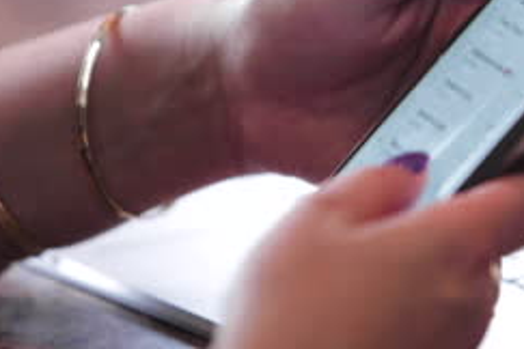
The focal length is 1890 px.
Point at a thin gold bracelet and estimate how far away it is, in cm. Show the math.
Position in the image: (85, 110)
Opposite edges: (100, 24), (121, 218)
Size in the image = sqrt((121 - 100)^2 + (218 - 24)^2) = 195 px
Actual size ≈ 6.4 cm
Depth = focal length * actual size / size in the image = 1890 * 6.4 / 195 = 62.0 cm
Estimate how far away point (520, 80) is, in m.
0.523
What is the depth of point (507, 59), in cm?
53.4
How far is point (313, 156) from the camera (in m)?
0.621
